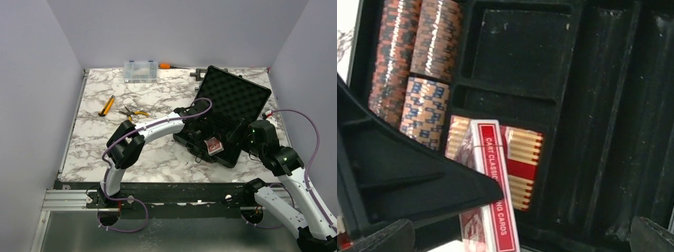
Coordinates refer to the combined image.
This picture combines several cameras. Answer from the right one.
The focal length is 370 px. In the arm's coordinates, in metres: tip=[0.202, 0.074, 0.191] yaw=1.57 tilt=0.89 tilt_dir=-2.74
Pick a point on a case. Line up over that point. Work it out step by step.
Case: at (656, 121)
Where the gripper would land: (617, 192)
Offset right in the picture ≈ 0.028 m
Offset up in the picture ≈ 0.054 m
Picture right, in the arm's axes = (cos(yaw), sin(yaw)) = (cos(1.57), sin(1.57)) = (0.001, 1.000)
Picture up, in the arm's axes = (-sin(yaw), cos(yaw)) = (-1.000, 0.001)
Move = offset right × picture right + offset up × picture up = 0.028 × (0.001, 1.000) + 0.054 × (-1.000, 0.001) = (-0.054, 0.028) m
Target = tip + move = (0.202, 0.074) + (-0.054, 0.028) = (0.148, 0.102) m
Distance to move = √((-0.054)² + 0.028²) = 0.061 m
Lined up already (within 0.02 m)? 0.061 ≥ 0.02, so no
